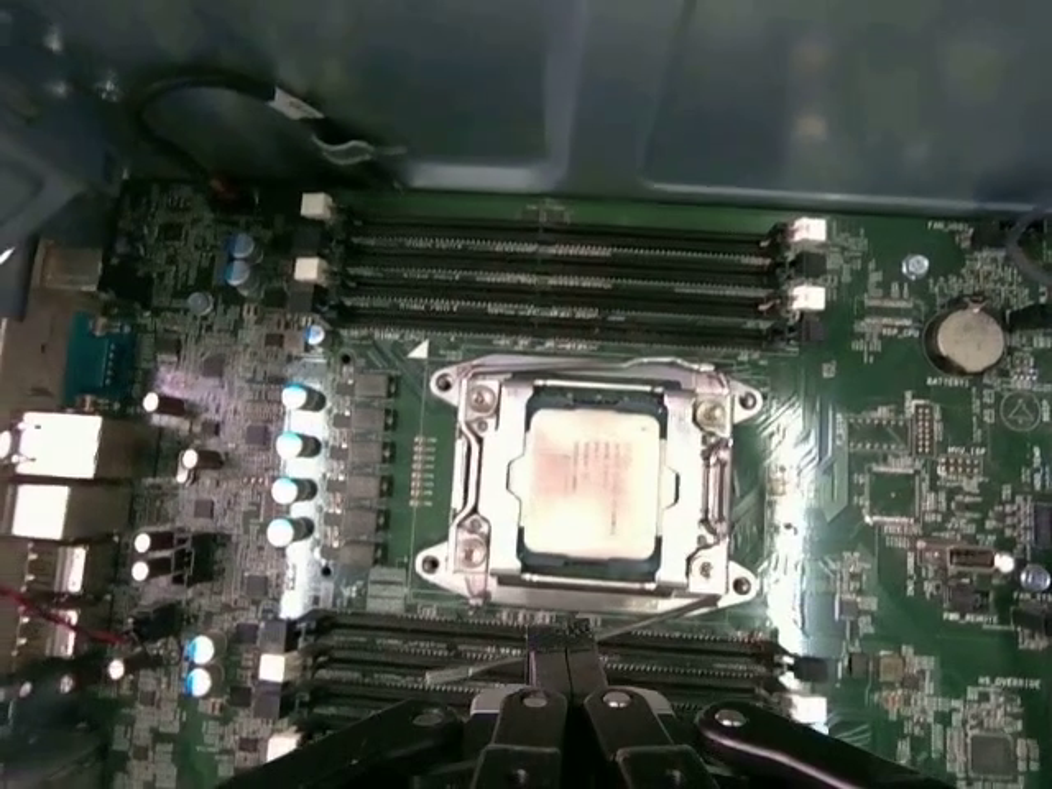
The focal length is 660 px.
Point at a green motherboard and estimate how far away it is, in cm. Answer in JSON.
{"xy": [921, 543], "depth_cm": 19.6}
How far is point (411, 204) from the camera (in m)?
0.211
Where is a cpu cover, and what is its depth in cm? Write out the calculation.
Pixel: (590, 382)
Opposite edges: (452, 480), (728, 489)
Apparent size = sqrt((728 - 452)^2 + (489 - 480)^2) = 276 px
Actual size ≈ 8.2 cm
Distance from the camera = focal length * actual size / apparent size = 660 * 8.2 / 276 = 19.6 cm
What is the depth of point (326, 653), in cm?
19.1
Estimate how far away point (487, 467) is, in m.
0.196
